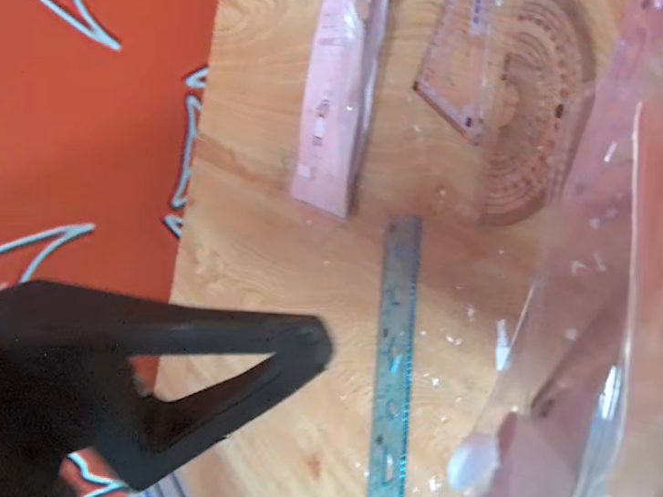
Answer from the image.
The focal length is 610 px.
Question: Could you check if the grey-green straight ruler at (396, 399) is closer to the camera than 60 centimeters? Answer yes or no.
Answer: Yes

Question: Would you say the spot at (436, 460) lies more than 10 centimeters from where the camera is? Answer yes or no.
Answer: Yes

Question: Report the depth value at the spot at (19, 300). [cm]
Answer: 18.8

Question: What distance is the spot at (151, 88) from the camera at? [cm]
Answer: 68.8

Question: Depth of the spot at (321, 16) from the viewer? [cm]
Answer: 41.5

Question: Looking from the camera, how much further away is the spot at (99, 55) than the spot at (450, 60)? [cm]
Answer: 37.2

